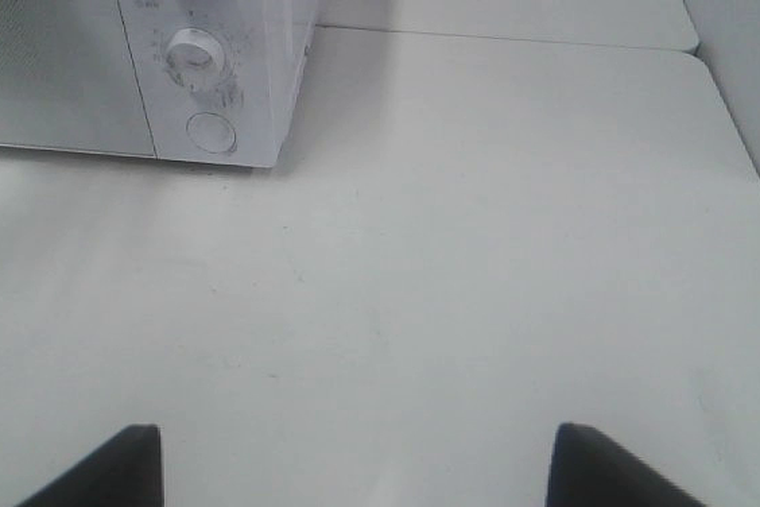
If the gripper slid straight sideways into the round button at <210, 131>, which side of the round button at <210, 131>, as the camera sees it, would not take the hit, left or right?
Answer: left
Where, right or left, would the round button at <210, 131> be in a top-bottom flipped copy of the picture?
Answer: left
